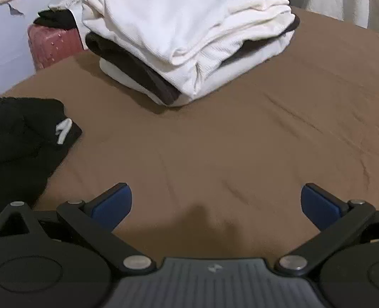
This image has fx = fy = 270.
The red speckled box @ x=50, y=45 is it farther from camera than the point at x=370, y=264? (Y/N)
Y.
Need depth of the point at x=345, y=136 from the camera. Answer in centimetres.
Around 33.0 centimetres.
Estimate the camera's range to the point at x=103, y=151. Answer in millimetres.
Around 350 millimetres.
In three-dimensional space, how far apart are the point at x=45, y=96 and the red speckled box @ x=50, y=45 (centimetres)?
Around 21.0 centimetres.
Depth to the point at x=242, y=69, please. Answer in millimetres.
Around 448 millimetres.
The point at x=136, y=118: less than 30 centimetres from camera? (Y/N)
N.
